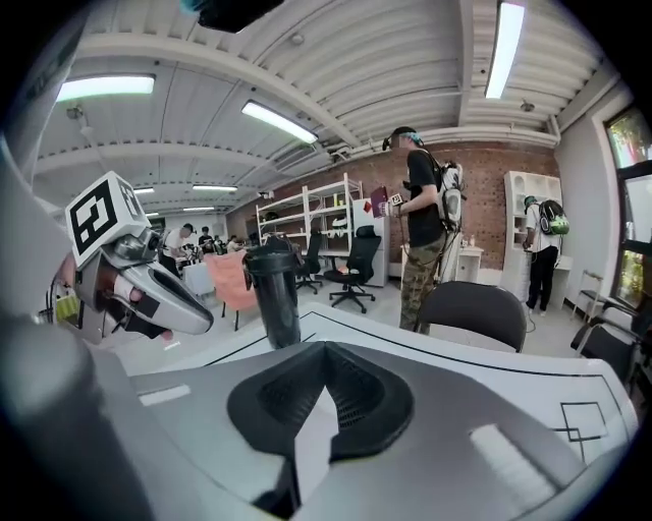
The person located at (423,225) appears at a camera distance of 0.8 meters.
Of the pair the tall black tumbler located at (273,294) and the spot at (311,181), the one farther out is the spot at (311,181).
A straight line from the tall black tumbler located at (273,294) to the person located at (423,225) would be 0.9 meters long.
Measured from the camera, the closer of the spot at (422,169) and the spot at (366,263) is the spot at (422,169).
